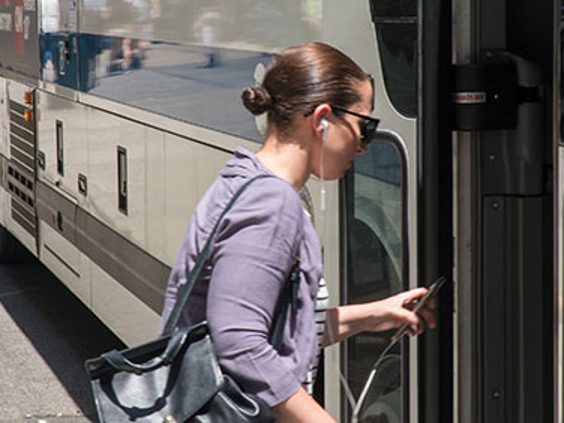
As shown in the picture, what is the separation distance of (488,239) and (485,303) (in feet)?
0.48

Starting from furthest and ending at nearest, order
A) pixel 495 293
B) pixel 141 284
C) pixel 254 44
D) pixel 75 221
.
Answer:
pixel 75 221 > pixel 141 284 > pixel 254 44 > pixel 495 293

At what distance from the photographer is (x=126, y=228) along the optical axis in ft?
23.9

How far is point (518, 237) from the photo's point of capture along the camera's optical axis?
3.81m

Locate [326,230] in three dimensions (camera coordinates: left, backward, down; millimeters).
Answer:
(-113, -4303, 48)

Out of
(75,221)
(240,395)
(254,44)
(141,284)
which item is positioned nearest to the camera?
(240,395)

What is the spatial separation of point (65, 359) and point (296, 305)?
246 inches

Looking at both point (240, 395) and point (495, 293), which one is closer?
point (240, 395)

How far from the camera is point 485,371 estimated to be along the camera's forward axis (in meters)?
3.85

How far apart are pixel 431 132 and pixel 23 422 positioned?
14.8 ft

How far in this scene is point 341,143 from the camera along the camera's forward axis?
10.3ft

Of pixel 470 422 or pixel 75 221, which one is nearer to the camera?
pixel 470 422

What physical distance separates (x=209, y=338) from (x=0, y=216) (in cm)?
883

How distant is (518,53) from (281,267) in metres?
1.09

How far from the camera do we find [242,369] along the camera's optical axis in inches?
117

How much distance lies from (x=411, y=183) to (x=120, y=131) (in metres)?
3.65

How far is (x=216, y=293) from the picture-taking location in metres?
3.01

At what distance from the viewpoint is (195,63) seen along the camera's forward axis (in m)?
6.04

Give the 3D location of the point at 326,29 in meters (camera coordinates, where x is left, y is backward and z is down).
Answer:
(-0.11, -4.35, -0.47)

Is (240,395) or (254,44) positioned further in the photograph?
(254,44)

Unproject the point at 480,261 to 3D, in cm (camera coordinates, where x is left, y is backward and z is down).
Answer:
(-45, -381, 11)

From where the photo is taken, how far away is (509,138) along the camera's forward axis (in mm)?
3766

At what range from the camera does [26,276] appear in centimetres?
1186
